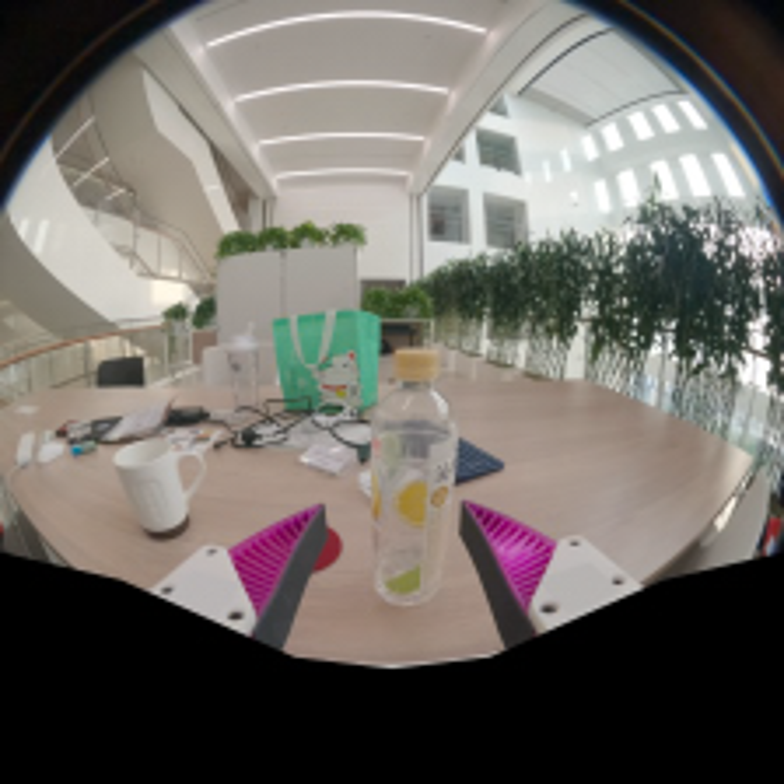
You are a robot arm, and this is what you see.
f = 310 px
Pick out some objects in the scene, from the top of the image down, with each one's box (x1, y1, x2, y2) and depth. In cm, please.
1. green potted plant: [287, 220, 329, 248], 287.9 cm
2. green potted plant: [329, 224, 368, 248], 294.1 cm
3. green potted plant: [256, 228, 290, 252], 281.2 cm
4. green potted plant: [217, 231, 259, 259], 272.8 cm
5. green potted plant: [525, 231, 592, 378], 245.7 cm
6. green potted plant: [486, 245, 532, 368], 319.8 cm
7. green potted plant: [452, 256, 490, 354], 407.6 cm
8. green potted plant: [420, 262, 458, 350], 518.9 cm
9. green potted plant: [392, 284, 434, 318], 314.6 cm
10. green potted plant: [360, 287, 392, 318], 311.8 cm
11. green potted plant: [192, 298, 217, 329], 298.0 cm
12. green potted plant: [161, 301, 189, 364], 284.1 cm
13. green tote bag: [273, 312, 382, 410], 73.8 cm
14. clear plastic bottle: [371, 350, 458, 606], 18.7 cm
15. white mug: [112, 438, 206, 536], 24.5 cm
16. dark blue notebook: [455, 438, 504, 483], 48.9 cm
17. red round coaster: [312, 528, 343, 570], 31.2 cm

